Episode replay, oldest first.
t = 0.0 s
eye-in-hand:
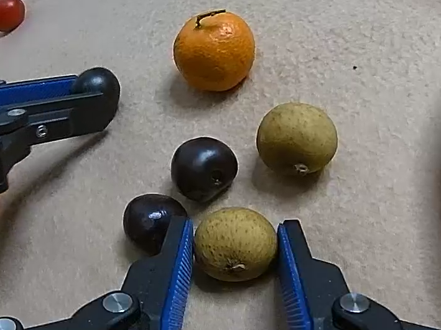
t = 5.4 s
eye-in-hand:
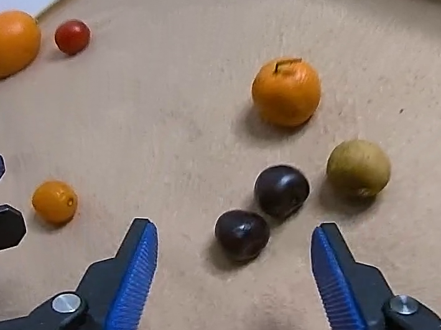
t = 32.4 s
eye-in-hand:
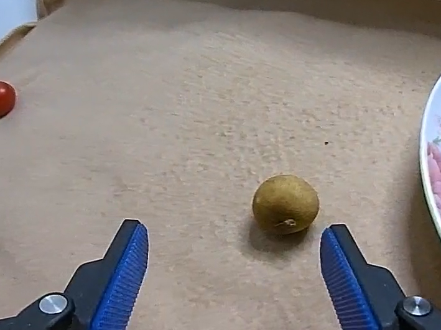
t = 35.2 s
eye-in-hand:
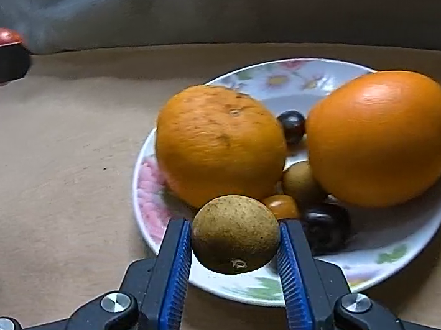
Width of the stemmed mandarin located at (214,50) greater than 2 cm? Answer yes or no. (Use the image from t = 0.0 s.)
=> yes
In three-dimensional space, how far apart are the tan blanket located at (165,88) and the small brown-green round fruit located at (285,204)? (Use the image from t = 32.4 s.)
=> Close to 13.9 cm.
